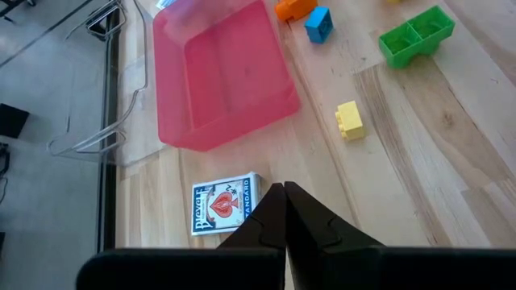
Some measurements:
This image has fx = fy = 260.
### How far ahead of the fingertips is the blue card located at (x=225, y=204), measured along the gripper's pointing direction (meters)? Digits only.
0.181

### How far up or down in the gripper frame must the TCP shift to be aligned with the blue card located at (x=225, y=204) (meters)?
down 0.120

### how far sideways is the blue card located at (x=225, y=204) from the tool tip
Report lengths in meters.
left 0.054

